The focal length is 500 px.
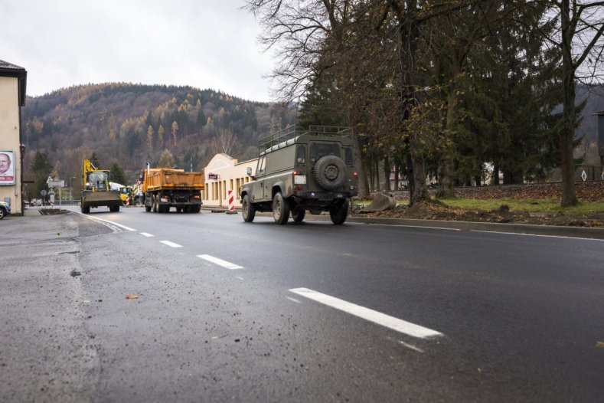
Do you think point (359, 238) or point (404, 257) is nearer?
point (404, 257)

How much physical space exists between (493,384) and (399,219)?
13348 millimetres

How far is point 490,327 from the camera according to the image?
3.47 metres

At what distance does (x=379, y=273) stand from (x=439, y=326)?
2244mm

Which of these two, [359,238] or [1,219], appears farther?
[1,219]

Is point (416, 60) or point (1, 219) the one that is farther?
point (1, 219)

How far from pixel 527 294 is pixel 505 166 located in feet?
115

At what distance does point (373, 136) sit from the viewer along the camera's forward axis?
17281 mm

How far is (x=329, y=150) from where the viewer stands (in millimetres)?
15102

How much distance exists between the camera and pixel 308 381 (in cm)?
254

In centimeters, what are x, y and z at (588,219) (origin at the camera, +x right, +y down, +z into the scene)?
(684, 43, 1192)

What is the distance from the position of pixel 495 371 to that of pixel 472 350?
0.34 m

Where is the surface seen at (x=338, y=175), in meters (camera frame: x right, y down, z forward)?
(1.08, -0.75, 14.66)

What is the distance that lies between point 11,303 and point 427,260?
490 cm

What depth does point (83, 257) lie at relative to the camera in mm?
8078

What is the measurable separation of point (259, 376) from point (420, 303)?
2.01 m

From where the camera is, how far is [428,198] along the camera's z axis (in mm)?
18062

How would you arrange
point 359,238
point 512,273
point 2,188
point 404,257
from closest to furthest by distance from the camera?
point 512,273, point 404,257, point 359,238, point 2,188

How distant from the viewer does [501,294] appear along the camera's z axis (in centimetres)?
455

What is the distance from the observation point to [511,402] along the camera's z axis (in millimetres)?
2283

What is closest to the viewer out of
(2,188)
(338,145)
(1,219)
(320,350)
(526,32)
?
(320,350)

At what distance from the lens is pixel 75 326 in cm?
370

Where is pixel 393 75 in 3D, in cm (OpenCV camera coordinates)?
(302, -415, 1644)
